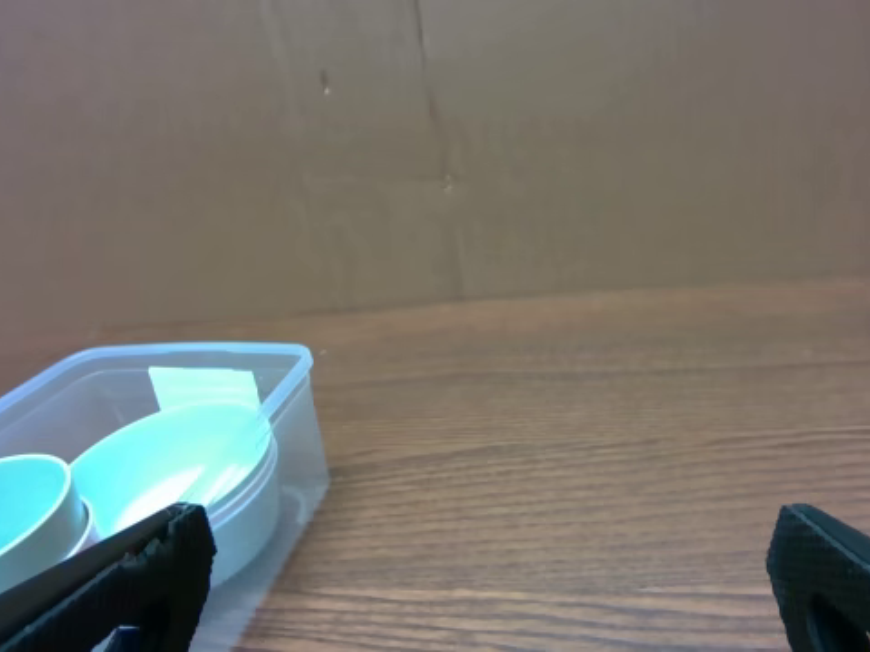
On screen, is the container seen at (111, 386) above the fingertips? Yes.
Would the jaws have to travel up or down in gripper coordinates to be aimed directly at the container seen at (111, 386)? Down.
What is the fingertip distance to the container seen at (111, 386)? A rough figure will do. Roughly 0.40 metres.
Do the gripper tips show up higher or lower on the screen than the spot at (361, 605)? Higher.
